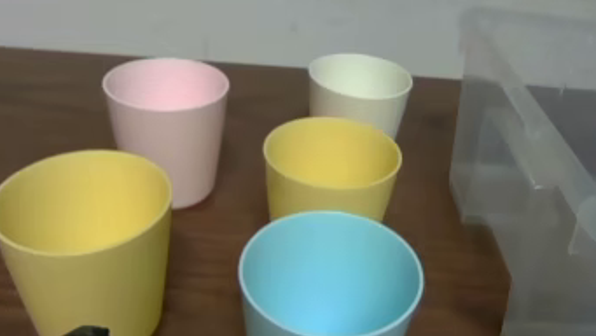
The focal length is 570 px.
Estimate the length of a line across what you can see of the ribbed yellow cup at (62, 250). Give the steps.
Real size ≈ 6.8 cm
Edges: (0, 247), (167, 257)
Size in pixels = √((167 - 0)² + (257 - 247)²) = 167 px
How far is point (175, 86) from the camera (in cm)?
39.1
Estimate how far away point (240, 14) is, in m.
0.572
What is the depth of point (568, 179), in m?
0.219
